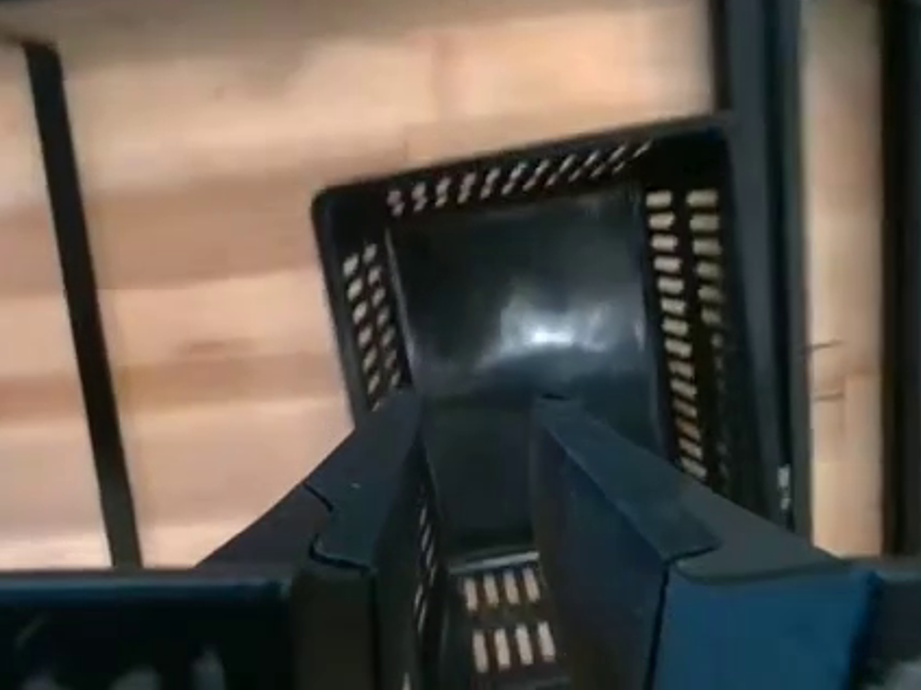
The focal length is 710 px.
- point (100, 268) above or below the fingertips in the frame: above
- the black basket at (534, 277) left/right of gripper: right
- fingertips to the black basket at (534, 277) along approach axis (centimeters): 13.2
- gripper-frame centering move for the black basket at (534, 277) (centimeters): right by 3.2, then down by 2.1
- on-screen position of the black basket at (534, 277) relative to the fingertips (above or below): above
